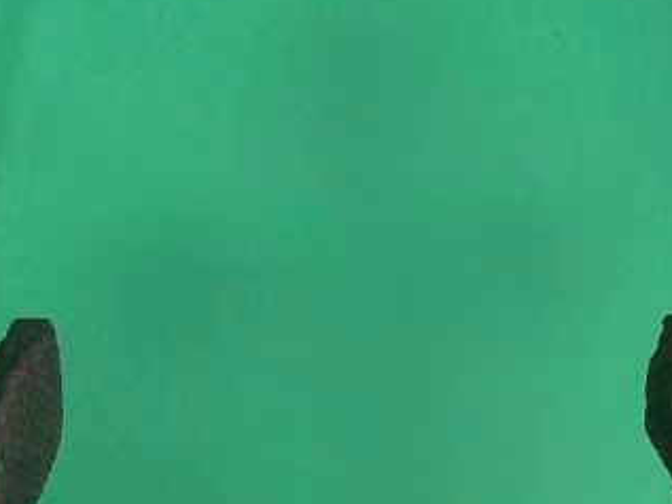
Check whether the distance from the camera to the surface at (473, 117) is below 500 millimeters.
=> yes
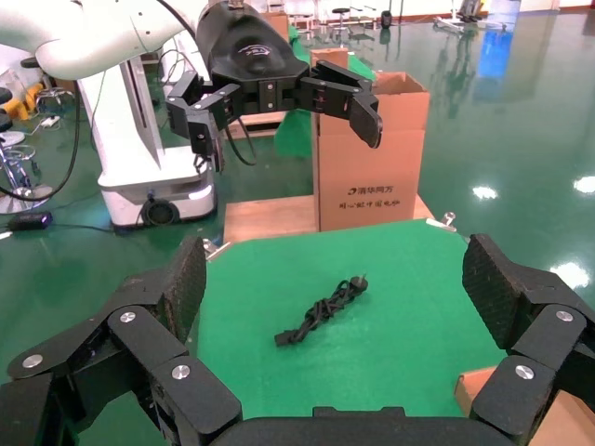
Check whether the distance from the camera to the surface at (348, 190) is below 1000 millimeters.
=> no
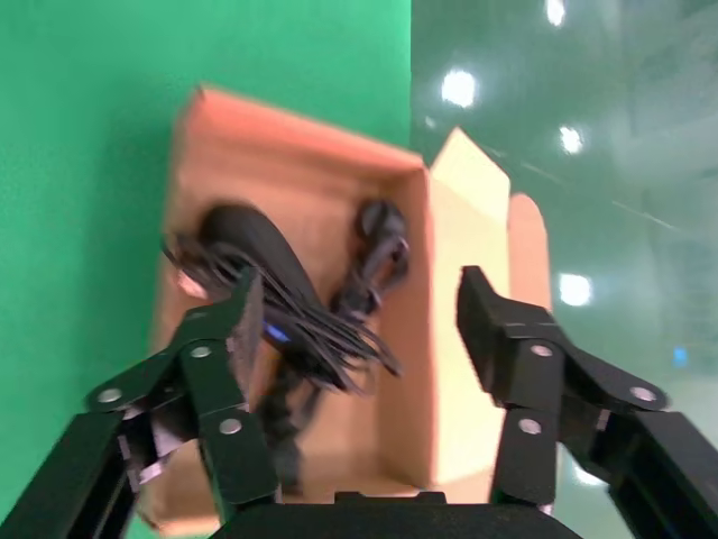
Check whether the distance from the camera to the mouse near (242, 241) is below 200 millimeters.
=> no
